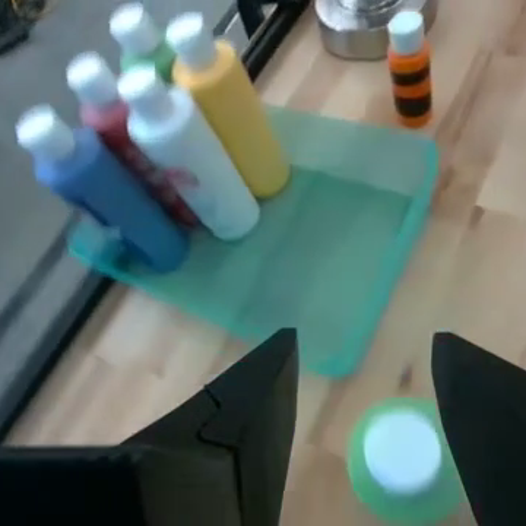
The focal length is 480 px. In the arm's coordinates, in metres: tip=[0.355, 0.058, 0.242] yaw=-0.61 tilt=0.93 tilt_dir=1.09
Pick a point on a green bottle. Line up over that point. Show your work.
Green bottle: at (402, 456)
Where the gripper would land: (387, 425)
Error right in the image ≈ 0.004 m
Error up in the image ≈ -0.011 m
Image right, in the arm's axes = (cos(yaw), sin(yaw)) = (cos(-0.61), sin(-0.61)) = (0.820, -0.573)
Image up, in the arm's axes = (-sin(yaw), cos(yaw)) = (0.573, 0.820)
Move = error right * image right + error up * image up = 0.004 * (0.820, -0.573) + (-0.011) * (0.573, 0.820) = (-0.003, -0.011) m
Goal = tip + move = (0.355, 0.058) + (-0.003, -0.011) = (0.352, 0.047) m
Distance to move = sqrt((-0.003)^2 + (-0.011)^2) = 0.011 m
Lined up before moving (within 0.02 m)? 0.011 < 0.02, so yes
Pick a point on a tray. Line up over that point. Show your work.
Tray: at (354, 271)
Where the gripper would land: (387, 425)
Error right in the image ≈ -0.025 m
Error up in the image ≈ 0.160 m
Image right, in the arm's axes = (cos(yaw), sin(yaw)) = (cos(-0.61), sin(-0.61)) = (0.820, -0.573)
Image up, in the arm's axes = (-sin(yaw), cos(yaw)) = (0.573, 0.820)
Move = error right * image right + error up * image up = -0.025 * (0.820, -0.573) + 0.160 * (0.573, 0.820) = (0.071, 0.146) m
Goal = tip + move = (0.355, 0.058) + (0.071, 0.146) = (0.426, 0.204) m
Distance to move = sqrt(0.071^2 + 0.146^2) = 0.162 m
Lined up before moving (within 0.02 m)? 0.162 >= 0.02, so no
